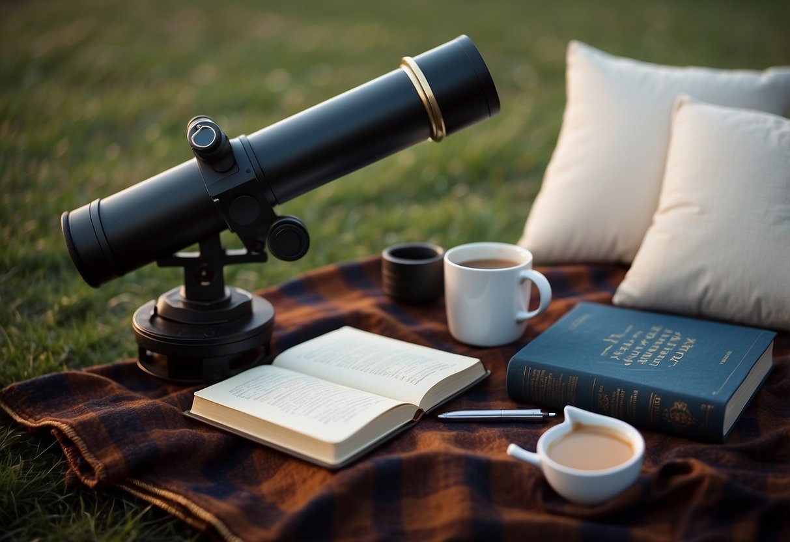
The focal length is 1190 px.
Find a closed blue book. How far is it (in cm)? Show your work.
Position in the image: (645, 368)
Edges: (512, 361), (766, 375)
Span in pixels = sqrt((766 - 512)**2 + (375 - 361)**2) = 254 px
Real span ~ 21.3 cm
Distance from the camera = focal length * real span / span in pixels = 1190 * 21.3 / 254 = 99.8 cm
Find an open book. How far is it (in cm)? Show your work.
Position in the image: (337, 395)
Edges: (188, 414), (486, 371)
Span in pixels = sqrt((486 - 188)**2 + (414 - 371)**2) = 301 px
Real span ~ 25.1 cm
Distance from the camera = focal length * real span / span in pixels = 1190 * 25.1 / 301 = 99.2 cm
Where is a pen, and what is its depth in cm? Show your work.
Position in the image: (499, 415)
Edges: (437, 416), (555, 415)
Span in pixels = sqrt((555 - 437)**2 + (416 - 415)**2) = 118 px
Real span ~ 9.8 cm
Distance from the camera = focal length * real span / span in pixels = 1190 * 9.8 / 118 = 98.8 cm
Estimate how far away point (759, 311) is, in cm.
110.3
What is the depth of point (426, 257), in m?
1.250
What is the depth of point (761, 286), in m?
1.097
